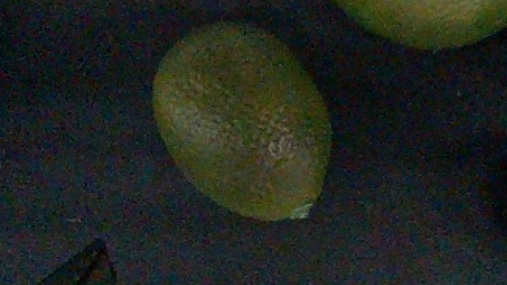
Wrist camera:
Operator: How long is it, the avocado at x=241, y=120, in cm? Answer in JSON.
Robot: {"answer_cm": 9}
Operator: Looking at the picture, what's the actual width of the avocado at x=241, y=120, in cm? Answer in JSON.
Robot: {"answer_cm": 6}
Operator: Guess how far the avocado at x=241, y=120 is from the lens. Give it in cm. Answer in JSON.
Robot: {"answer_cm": 23}
